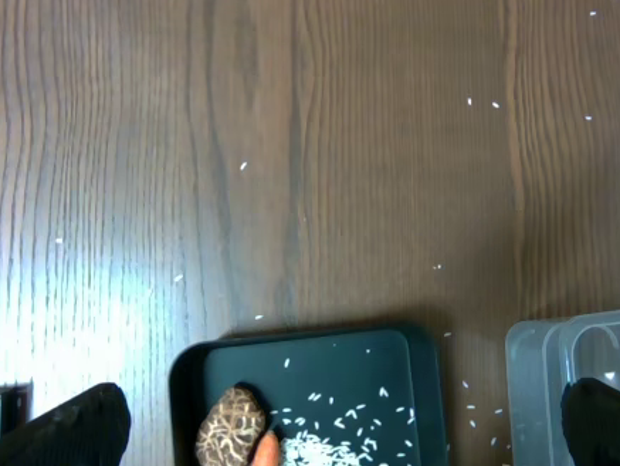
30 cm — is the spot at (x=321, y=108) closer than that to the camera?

no

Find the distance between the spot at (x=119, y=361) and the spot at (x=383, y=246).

22 cm

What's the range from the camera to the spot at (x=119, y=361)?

35 cm

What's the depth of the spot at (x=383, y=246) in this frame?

38 cm

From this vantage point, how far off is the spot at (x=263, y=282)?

37 cm

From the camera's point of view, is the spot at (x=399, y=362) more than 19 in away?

no

